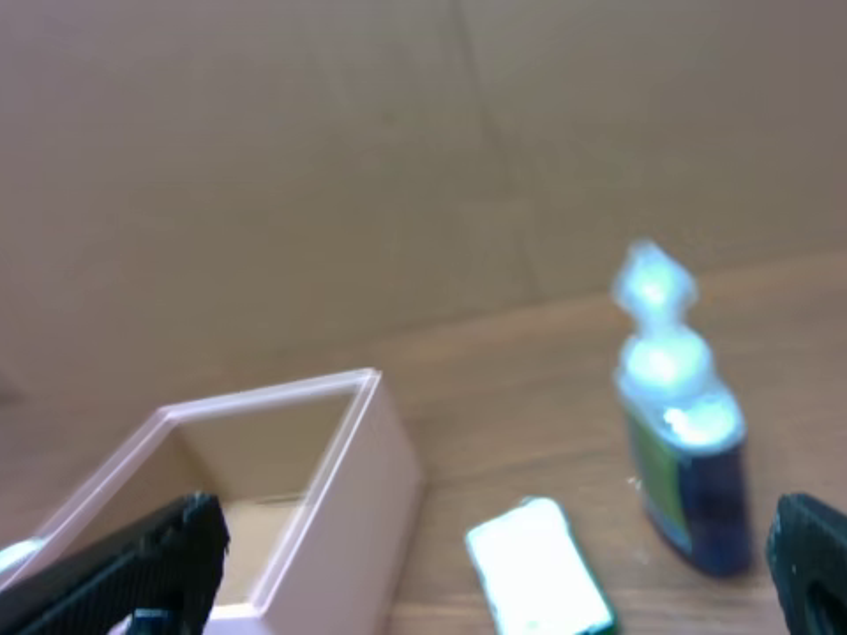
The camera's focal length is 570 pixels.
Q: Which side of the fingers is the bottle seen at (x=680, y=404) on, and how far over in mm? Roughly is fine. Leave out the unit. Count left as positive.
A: -90
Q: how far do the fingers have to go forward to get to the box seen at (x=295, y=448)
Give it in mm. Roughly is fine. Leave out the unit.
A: 290
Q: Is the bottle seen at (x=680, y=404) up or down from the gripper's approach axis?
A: down
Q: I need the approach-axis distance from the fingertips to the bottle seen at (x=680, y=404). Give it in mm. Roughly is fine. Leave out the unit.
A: 159
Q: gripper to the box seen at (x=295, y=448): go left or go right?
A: left
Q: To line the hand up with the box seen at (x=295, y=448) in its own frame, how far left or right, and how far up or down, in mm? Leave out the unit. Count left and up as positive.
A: [153, -209]
